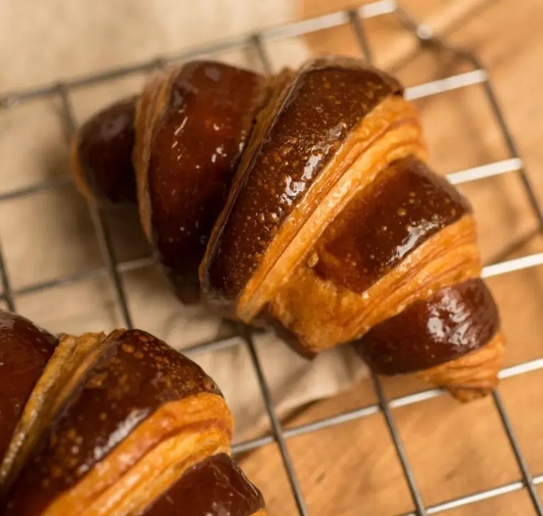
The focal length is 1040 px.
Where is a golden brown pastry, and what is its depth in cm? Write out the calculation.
Position in the image: (315, 217)
Edge pixels: (145, 88), (502, 354)
Span in the image = sqrt((502 - 145)**2 + (354 - 88)**2) = 445 px
Actual span ~ 11.6 cm
Depth = focal length * actual span / span in the image = 1040 * 11.6 / 445 = 27.1 cm
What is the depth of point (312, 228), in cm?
26.4
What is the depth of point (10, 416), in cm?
24.0
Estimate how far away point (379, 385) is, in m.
0.304
